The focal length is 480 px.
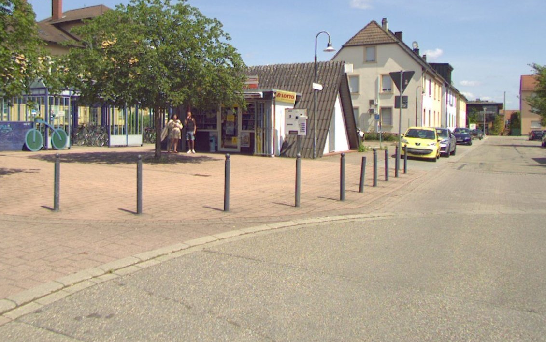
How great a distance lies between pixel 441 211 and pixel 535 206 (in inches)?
85.1

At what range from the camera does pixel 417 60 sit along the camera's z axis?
45596 millimetres

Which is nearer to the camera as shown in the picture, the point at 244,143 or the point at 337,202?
the point at 337,202

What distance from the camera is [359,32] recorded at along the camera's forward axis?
47.8m

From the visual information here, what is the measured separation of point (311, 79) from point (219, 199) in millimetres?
14568

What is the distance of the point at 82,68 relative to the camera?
594 inches

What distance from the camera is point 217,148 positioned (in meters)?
21.8

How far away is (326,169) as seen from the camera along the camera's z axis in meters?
15.5

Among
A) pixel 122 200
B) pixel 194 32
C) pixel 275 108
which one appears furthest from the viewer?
pixel 275 108

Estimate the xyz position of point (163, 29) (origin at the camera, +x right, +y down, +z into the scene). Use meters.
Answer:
(-3.50, -4.38, 14.87)

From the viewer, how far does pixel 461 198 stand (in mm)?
10493

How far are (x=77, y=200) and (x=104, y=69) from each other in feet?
26.0

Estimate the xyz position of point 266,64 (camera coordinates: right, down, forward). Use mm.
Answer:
(-341, -5078, 23788)

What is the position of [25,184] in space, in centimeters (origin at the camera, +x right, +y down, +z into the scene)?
(-525, 31, 960)

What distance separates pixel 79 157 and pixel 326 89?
1104 centimetres

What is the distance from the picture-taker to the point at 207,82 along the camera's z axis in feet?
48.9

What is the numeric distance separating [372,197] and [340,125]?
14.0 metres

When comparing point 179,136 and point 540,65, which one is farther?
point 540,65

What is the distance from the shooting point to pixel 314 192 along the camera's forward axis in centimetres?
1026

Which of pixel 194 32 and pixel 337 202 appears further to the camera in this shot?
pixel 194 32

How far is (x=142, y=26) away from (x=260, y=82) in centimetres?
739

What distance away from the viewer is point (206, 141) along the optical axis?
72.3 ft

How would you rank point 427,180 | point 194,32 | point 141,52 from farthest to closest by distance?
point 141,52
point 194,32
point 427,180
